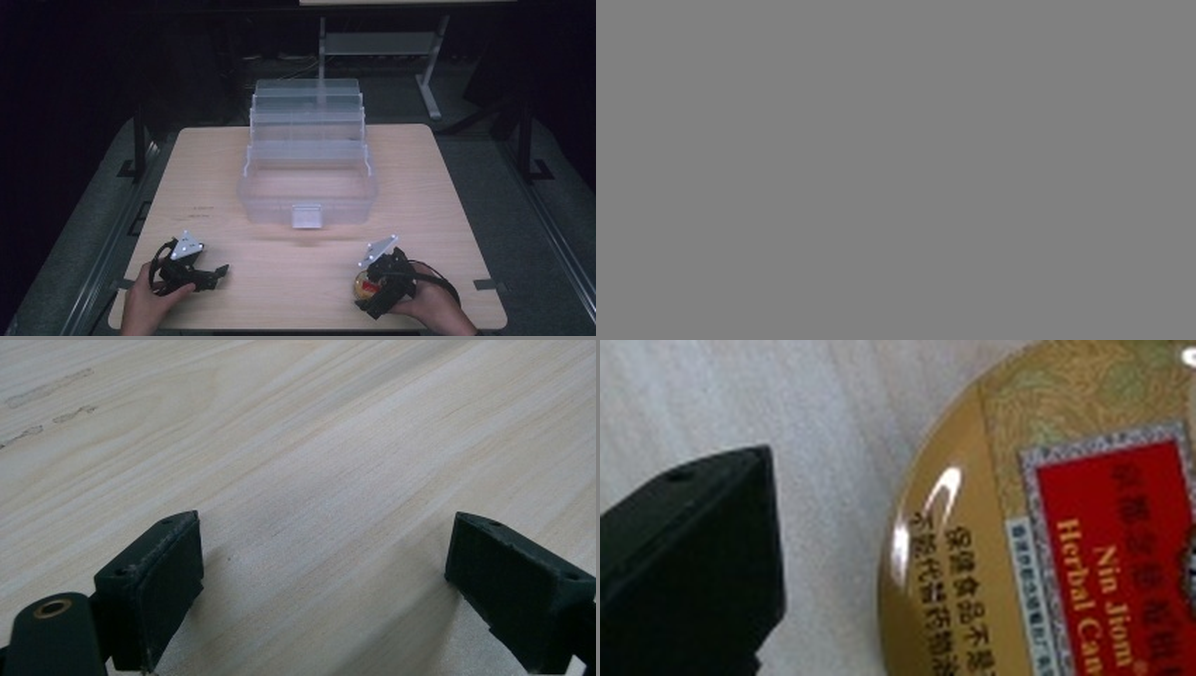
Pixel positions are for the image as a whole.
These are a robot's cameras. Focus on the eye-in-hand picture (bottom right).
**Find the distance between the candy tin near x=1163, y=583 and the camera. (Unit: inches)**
3.4 in

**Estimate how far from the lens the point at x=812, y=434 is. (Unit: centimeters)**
12.3 cm

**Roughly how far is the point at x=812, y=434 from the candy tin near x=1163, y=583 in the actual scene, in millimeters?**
61 mm

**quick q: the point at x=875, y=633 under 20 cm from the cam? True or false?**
True

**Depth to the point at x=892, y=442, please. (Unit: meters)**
0.120 m

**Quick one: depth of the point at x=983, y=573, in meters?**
0.093 m

